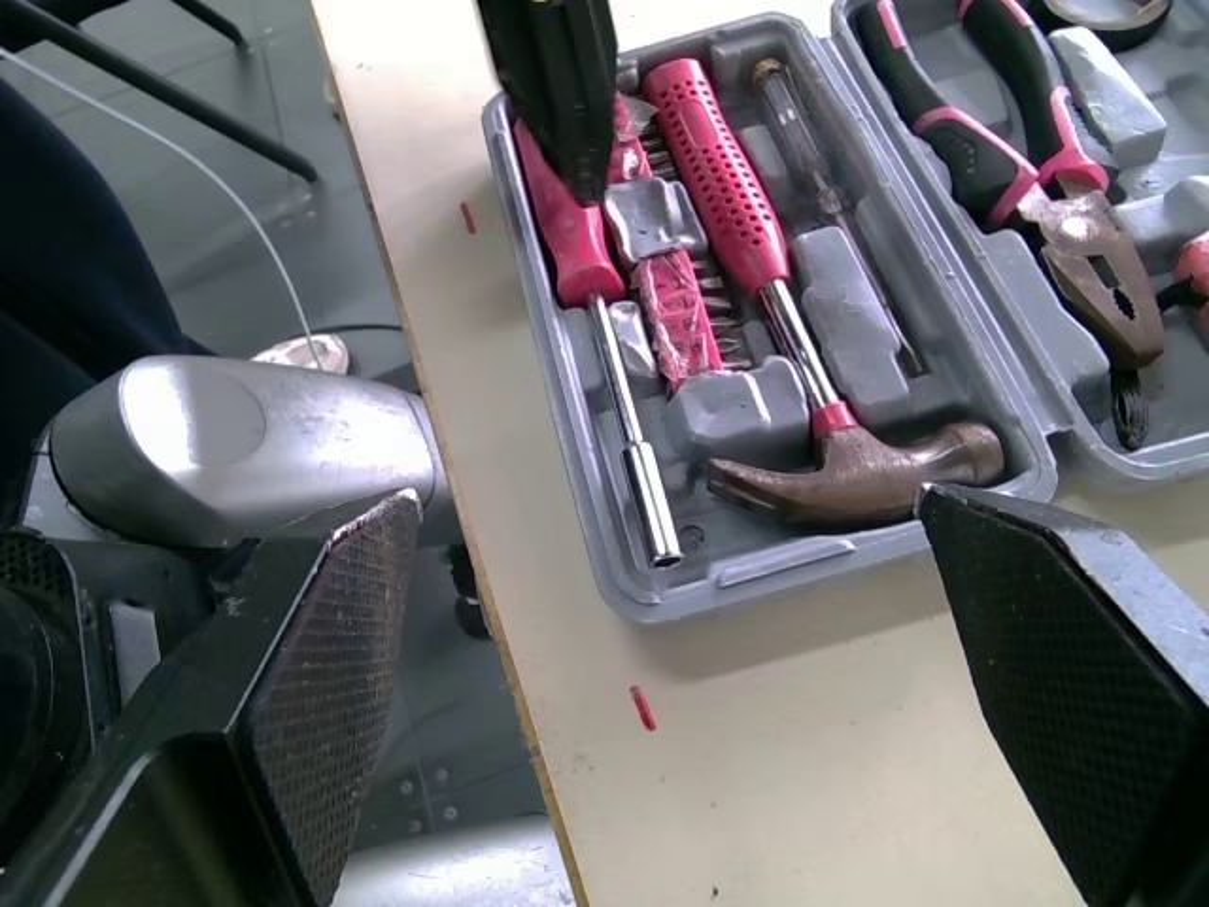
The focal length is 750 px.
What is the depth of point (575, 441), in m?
0.20
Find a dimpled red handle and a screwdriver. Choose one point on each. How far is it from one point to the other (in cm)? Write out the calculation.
Dimpled red handle: pixel (737, 216), depth ~ 22.9 cm
Screwdriver: pixel (590, 282), depth ~ 22.5 cm
Difference across the image ~ 5.0 cm
Depth difference = 22.9 - 22.5 = 0.4 cm
Straight-line distance = sqrt(difference across the image**2 + depth difference**2) = sqrt(5.0**2 + 0.4**2) = 5.0 cm
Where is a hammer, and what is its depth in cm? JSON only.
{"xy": [866, 480], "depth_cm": 19.0}
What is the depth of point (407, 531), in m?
0.10
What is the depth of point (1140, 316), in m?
0.20
